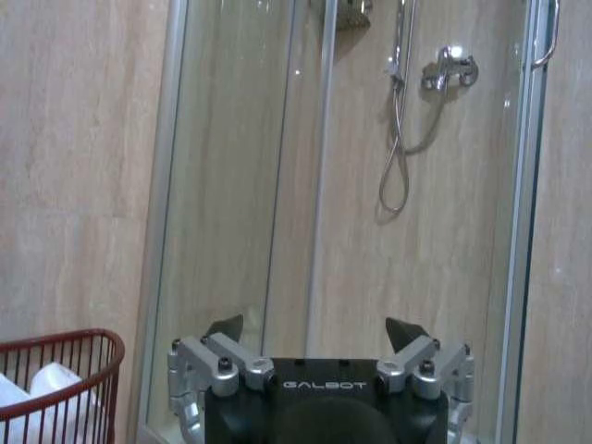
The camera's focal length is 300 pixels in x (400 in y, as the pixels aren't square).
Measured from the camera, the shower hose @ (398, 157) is 133 cm away.
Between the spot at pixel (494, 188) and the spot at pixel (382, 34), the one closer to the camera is the spot at pixel (494, 188).
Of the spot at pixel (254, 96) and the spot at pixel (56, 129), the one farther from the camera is the spot at pixel (254, 96).
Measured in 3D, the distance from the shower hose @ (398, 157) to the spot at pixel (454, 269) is 42 cm.
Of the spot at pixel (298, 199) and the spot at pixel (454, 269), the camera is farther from the spot at pixel (298, 199).
